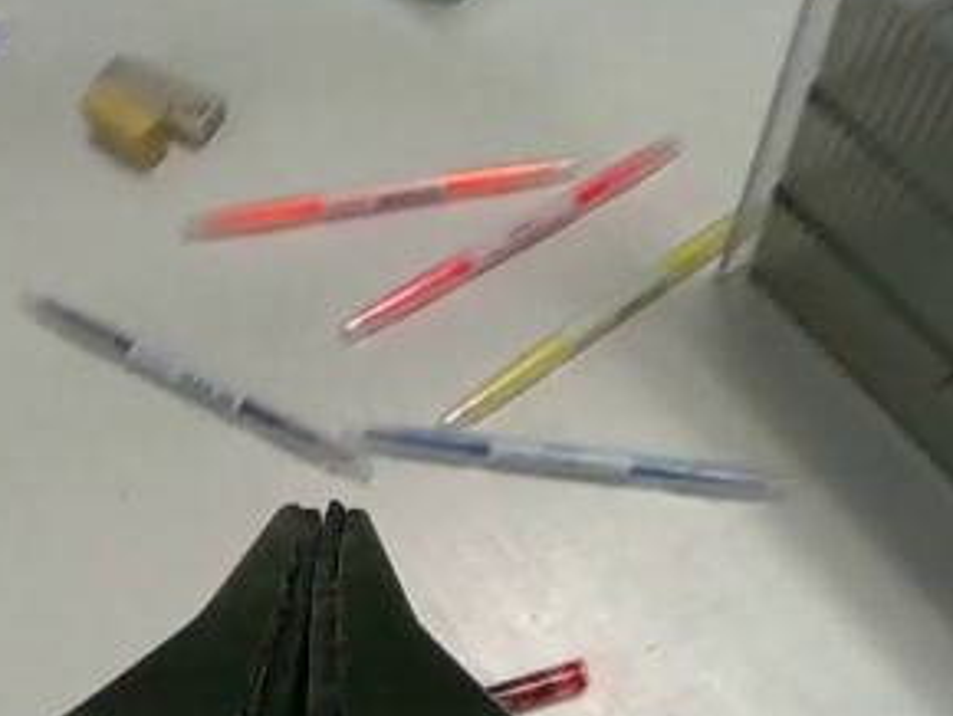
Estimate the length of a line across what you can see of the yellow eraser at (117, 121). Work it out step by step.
Real size: about 4.0 cm
Edge pixels: (83, 99), (165, 153)
Apparent size = sqrt((165 - 83)^2 + (153 - 99)^2) = 98 px
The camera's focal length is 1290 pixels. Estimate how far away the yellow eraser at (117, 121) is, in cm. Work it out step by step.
Distance from the camera = focal length * real size / apparent size = 1290 * 4.0 / 98 = 52.7 cm
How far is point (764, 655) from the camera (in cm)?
41.5
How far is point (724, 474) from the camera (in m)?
0.442
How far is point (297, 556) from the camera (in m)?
0.129
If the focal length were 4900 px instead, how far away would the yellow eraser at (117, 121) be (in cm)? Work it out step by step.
Distance from the camera = focal length * real size / apparent size = 4900 * 4.0 / 98 = 200.0 cm
